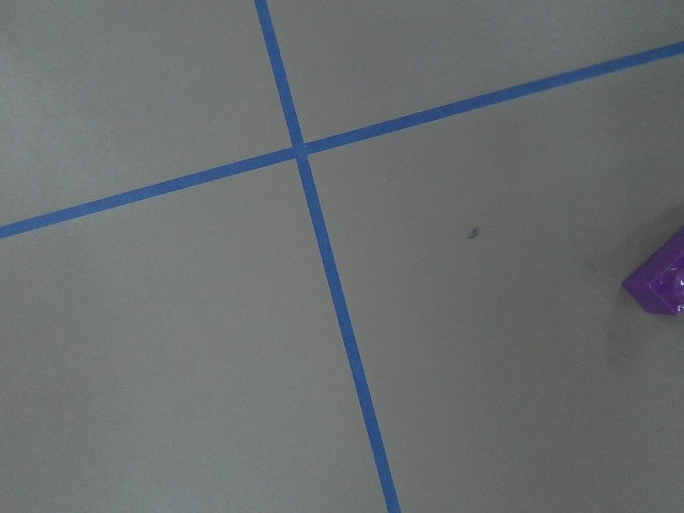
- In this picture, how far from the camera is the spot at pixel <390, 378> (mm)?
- 404 millimeters
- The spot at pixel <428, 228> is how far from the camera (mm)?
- 409 millimeters
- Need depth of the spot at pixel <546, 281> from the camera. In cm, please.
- 40.3 centimeters
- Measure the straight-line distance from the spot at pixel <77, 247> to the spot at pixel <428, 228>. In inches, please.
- 11.6 inches
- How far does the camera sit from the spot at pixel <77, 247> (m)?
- 0.419 meters
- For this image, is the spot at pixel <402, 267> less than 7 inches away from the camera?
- no
